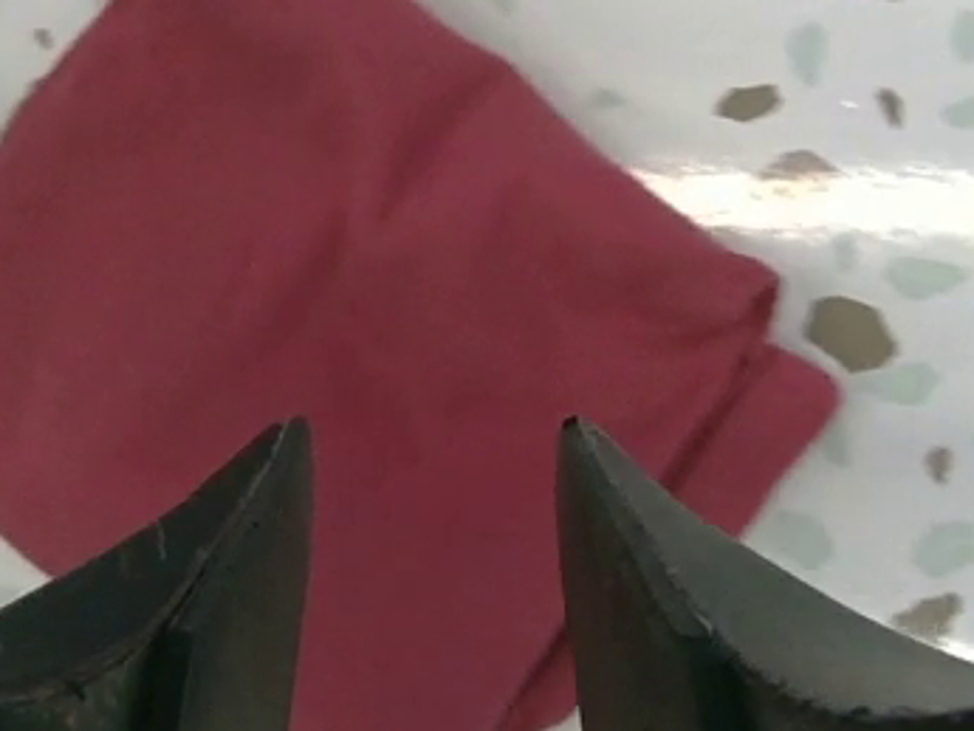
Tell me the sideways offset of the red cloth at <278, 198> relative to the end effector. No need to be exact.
For the red cloth at <278, 198>: 0.04 m to the left.

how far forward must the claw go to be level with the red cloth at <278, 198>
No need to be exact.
0.10 m more.

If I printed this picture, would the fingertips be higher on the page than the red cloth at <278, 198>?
No.

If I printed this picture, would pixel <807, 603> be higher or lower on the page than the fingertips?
Pixel <807, 603> is lower in the picture.

